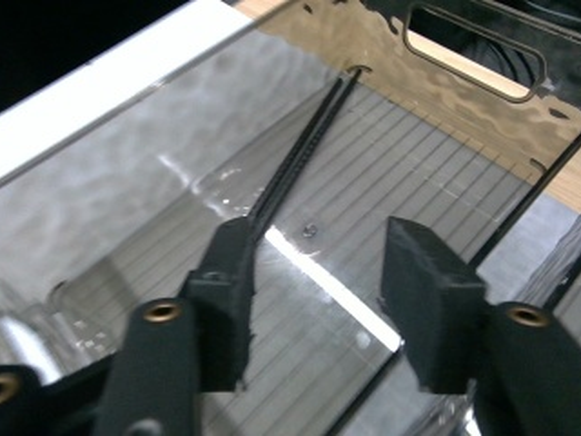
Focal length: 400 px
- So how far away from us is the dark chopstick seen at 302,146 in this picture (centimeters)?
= 25.0
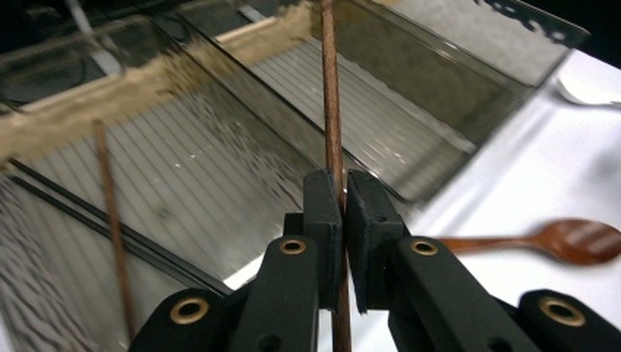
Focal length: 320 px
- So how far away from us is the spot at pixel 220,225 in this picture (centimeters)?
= 24.0
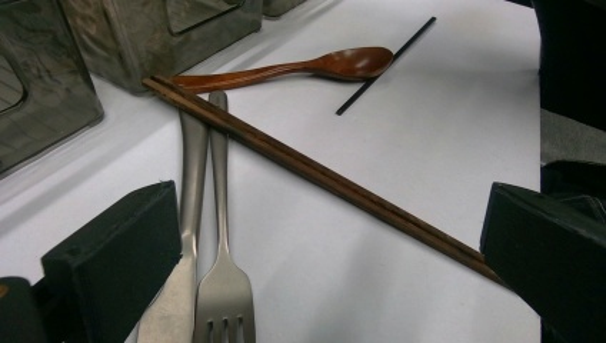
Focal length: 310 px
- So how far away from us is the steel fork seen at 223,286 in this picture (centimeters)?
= 13.6
